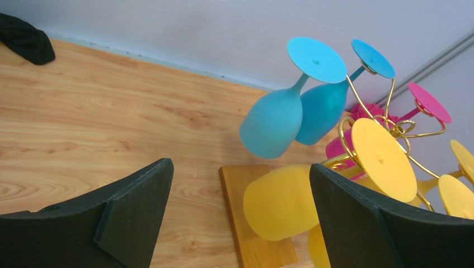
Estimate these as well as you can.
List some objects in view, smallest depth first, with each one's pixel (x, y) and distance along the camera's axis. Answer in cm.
1. blue wine glass: [273, 123], 32.4 cm
2. pink wine glass: [426, 101], 33.1 cm
3. blue wine glass: [323, 105], 37.0 cm
4. wooden board: [252, 250], 44.1 cm
5. wooden board: [81, 121], 44.2 cm
6. black cloth: [18, 35], 45.1 cm

